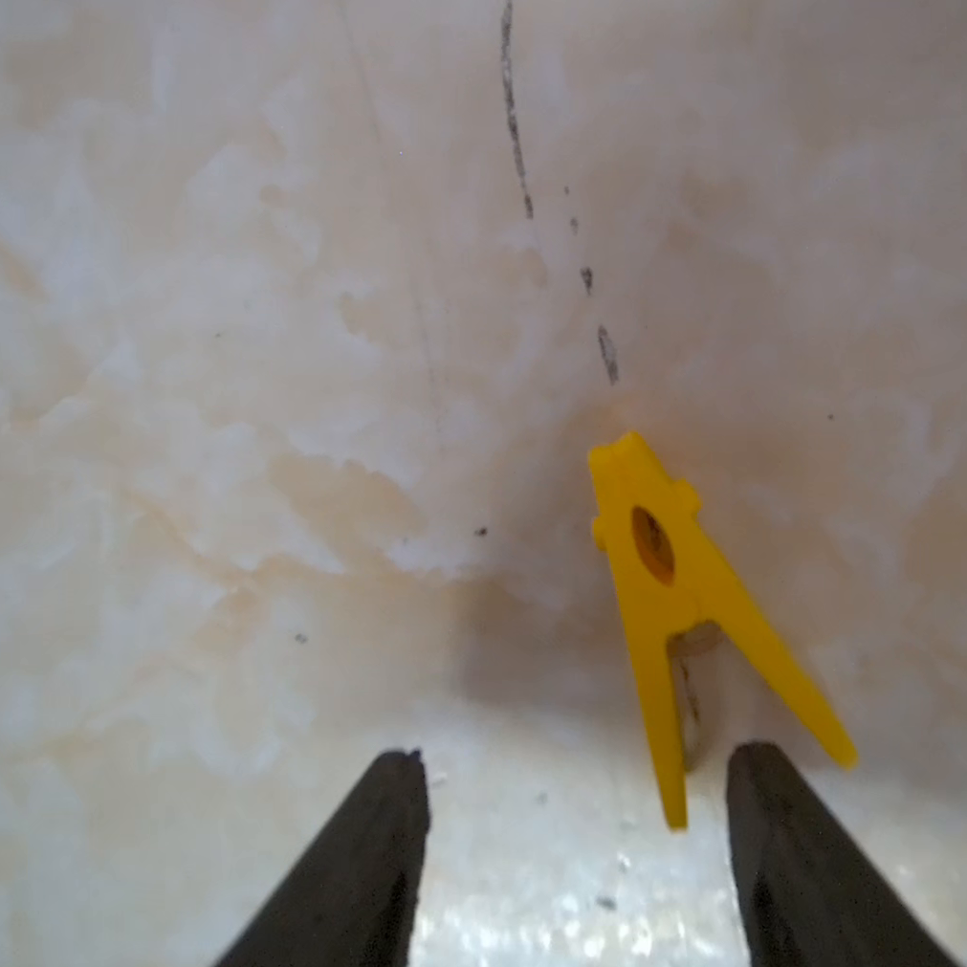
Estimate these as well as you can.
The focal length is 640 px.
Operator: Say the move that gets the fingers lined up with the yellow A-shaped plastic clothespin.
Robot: Right 16 millimeters, then up 28 millimeters.
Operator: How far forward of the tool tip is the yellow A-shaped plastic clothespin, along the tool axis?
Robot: Approx. 12 millimeters.
